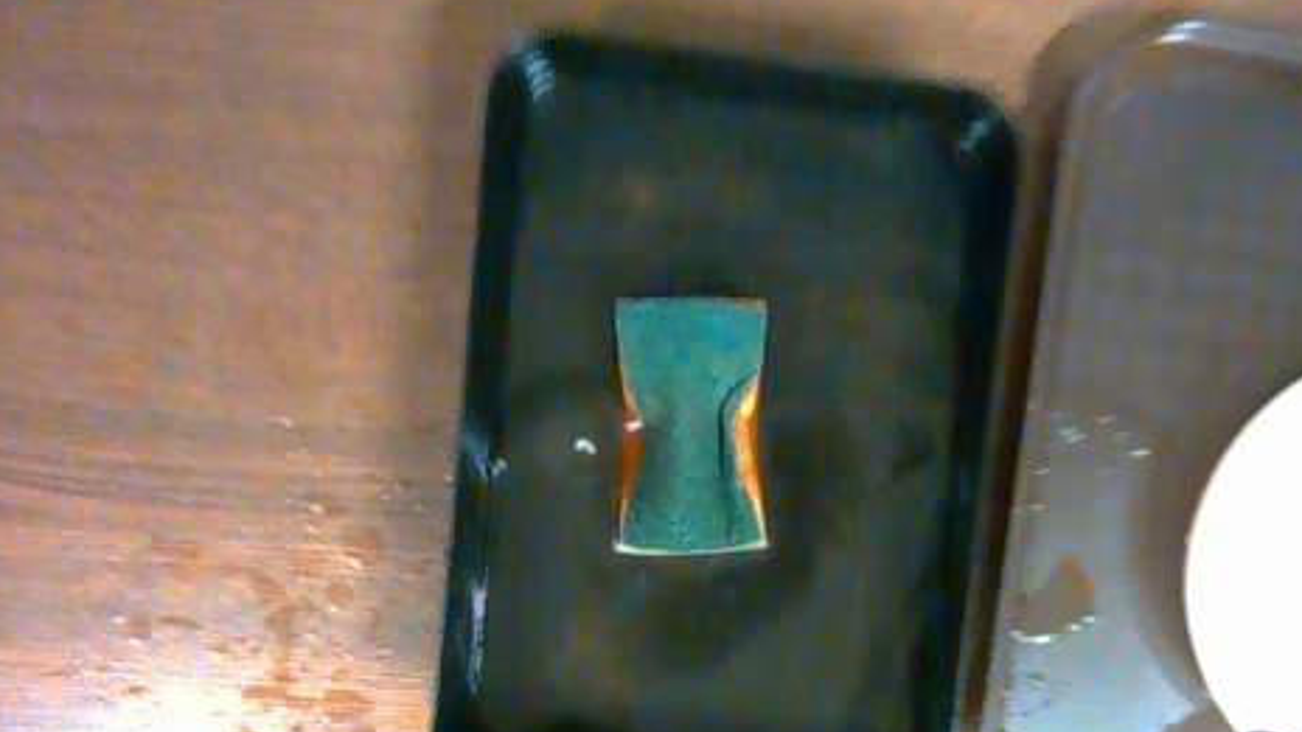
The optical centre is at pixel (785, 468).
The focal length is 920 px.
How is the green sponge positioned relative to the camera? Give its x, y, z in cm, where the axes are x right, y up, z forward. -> -3.5, 4.7, 33.1
